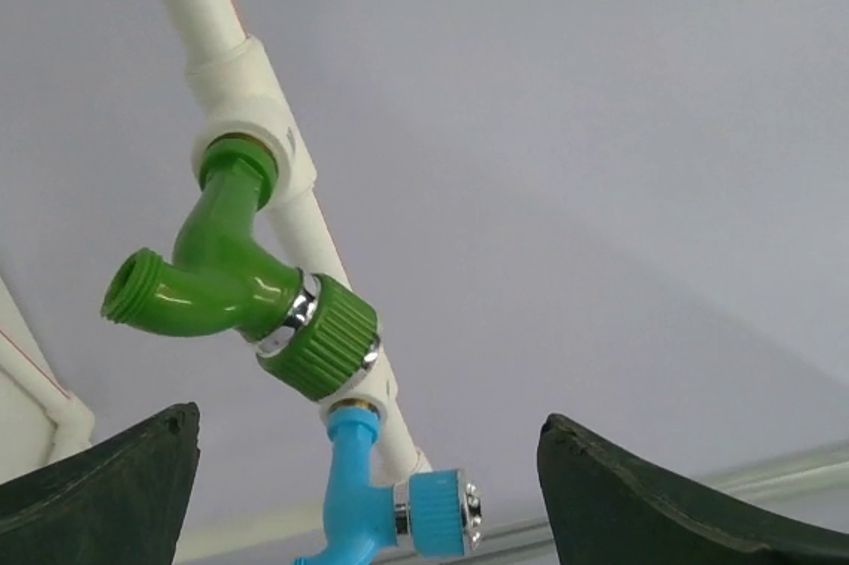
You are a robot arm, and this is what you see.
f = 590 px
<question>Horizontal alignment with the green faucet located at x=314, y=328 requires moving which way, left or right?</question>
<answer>left</answer>
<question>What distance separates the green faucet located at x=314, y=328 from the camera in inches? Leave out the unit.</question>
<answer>7.1</answer>
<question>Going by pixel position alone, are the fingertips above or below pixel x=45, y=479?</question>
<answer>above</answer>
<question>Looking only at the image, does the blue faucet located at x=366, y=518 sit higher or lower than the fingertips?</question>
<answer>lower</answer>
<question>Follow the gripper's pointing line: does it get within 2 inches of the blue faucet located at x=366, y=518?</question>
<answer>no</answer>
